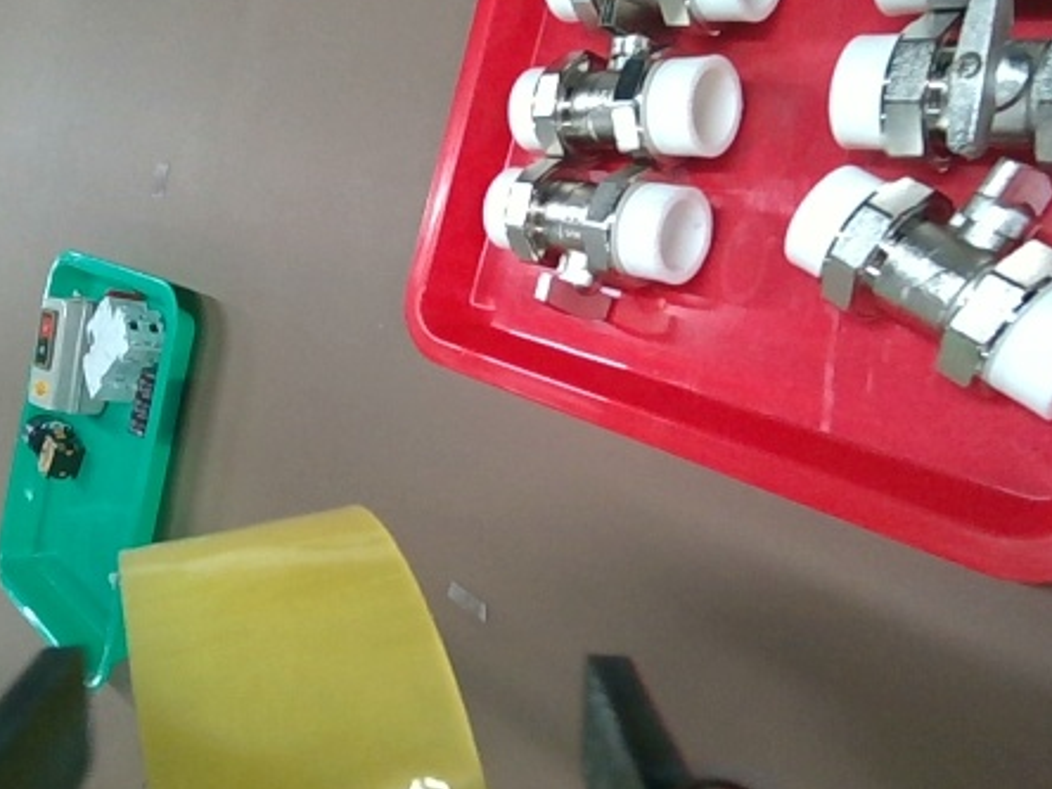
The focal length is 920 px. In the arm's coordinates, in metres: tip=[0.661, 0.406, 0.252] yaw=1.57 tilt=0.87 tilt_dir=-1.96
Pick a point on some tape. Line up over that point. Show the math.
Tape: at (313, 723)
Going straight down, the gripper lands at: (343, 681)
Offset right in the image ~ 0.005 m (measured in the arm's xy plane; from this camera angle, the point appears left of the landing spot)
Offset up in the image ~ -0.005 m
Image right, in the arm's axes = (cos(yaw), sin(yaw)) = (cos(1.57), sin(1.57)) = (0.001, 1.000)
Image up, in the arm's axes = (-sin(yaw), cos(yaw)) = (-1.000, 0.001)
Move = offset right * image right + offset up * image up = 0.005 * (0.001, 1.000) + (-0.005) * (-1.000, 0.001) = (0.005, 0.005) m
Target = tip + move = (0.661, 0.406) + (0.005, 0.005) = (0.666, 0.411) m
Length of the move = sqrt(0.005**2 + 0.005**2) = 0.007 m
Already lined up (within 0.02 m)? 0.007 < 0.02, so yes
